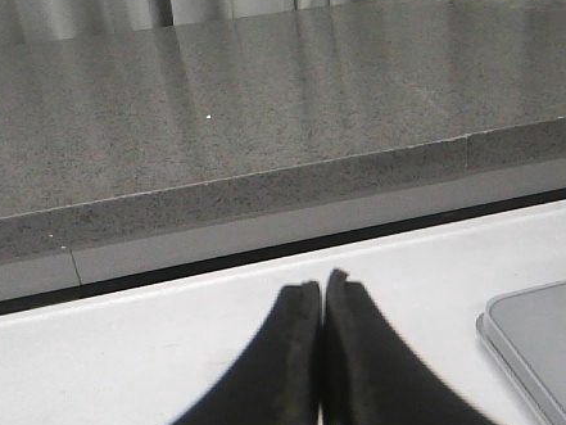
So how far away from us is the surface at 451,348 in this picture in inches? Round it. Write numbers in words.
nineteen inches
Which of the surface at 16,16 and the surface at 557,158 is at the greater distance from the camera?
the surface at 16,16
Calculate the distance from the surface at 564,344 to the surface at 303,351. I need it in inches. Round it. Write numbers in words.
fifteen inches
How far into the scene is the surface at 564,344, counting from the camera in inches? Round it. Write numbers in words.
seventeen inches
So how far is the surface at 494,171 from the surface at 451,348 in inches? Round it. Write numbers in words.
nine inches
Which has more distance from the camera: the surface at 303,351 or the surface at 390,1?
the surface at 390,1
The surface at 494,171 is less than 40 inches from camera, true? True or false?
true
